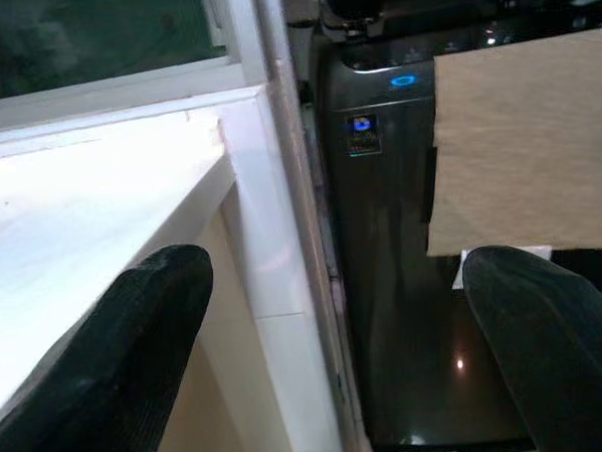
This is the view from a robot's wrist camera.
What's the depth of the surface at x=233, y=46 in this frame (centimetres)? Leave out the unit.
41.8
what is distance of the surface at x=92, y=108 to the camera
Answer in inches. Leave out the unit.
17.7
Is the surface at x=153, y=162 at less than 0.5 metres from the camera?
yep
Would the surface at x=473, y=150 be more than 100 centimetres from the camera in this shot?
nope
